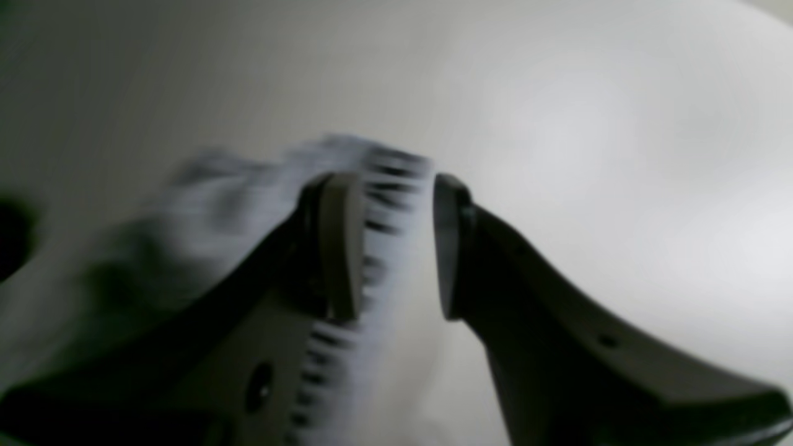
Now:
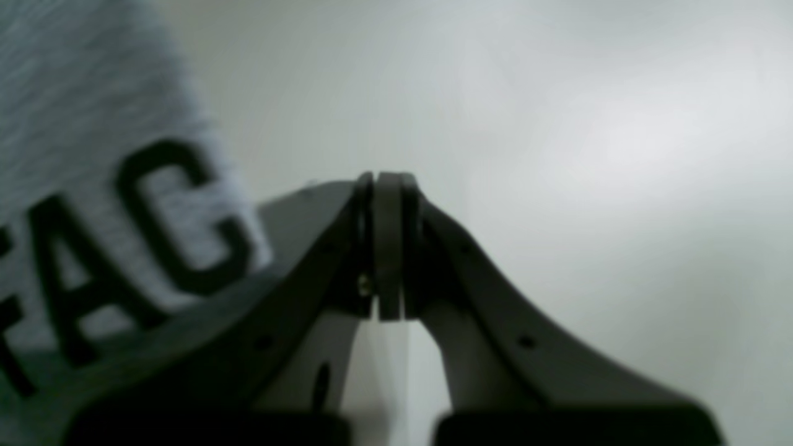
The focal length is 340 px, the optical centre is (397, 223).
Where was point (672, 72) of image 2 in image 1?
[607, 186]
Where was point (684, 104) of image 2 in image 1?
[616, 199]
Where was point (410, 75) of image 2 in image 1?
[486, 191]
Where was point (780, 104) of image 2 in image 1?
[673, 197]
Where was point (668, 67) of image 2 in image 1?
[604, 184]
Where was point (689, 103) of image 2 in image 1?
[619, 199]
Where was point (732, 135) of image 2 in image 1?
[647, 212]
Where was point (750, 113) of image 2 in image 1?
[655, 202]
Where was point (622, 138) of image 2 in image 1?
[586, 214]
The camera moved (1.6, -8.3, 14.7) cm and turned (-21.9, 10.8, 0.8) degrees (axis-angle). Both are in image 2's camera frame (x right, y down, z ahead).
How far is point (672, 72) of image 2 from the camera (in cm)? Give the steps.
Match in image 1: (607, 186)
Lens distortion: small
Corrected for the turn = (607, 186) rotated by (21.9, -10.8, -0.8) degrees = (544, 50)
Shift in x = 544 − 672 = -128 px
Pixels from centre = 544 − 397 = 147 px
Depth = (focal length × move right − pixels from centre × move ahead) / shift = (340 × 1.6 − 147 × 14.7) / (-128) = (544 − 2160.9) / (-128) = -1616.9 / (-128) = 12.6 cm
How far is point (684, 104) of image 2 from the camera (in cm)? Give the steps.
Match in image 1: (616, 199)
Lens distortion: small
Corrected for the turn = (616, 199) rotated by (21.9, -10.8, -0.8) degrees = (550, 64)
Shift in x = 550 − 684 = -134 px
Pixels from centre = 550 − 397 = 153 px
Depth = (focal length × move right − pixels from centre × move ahead) / shift = (340 × 1.6 − 153 × 14.7) / (-134) = (544 − 2249.1) / (-134) = -1705.1 / (-134) = 12.7 cm
